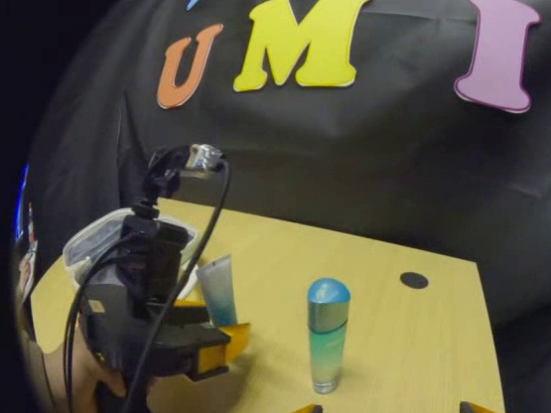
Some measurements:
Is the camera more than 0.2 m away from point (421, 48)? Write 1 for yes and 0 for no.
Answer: 1
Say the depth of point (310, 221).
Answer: 0.763 m
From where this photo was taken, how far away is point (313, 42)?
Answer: 0.618 m
